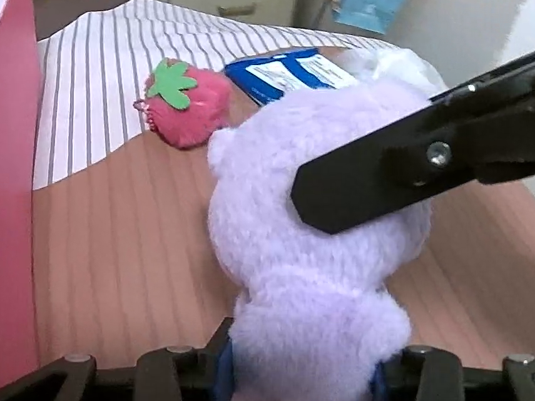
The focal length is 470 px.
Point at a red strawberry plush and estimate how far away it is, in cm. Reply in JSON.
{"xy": [187, 102], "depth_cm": 27.5}
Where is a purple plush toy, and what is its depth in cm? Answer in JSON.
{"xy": [315, 314], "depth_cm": 11.5}
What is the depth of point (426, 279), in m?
0.258
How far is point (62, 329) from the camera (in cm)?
19.4
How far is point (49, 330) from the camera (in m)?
0.192
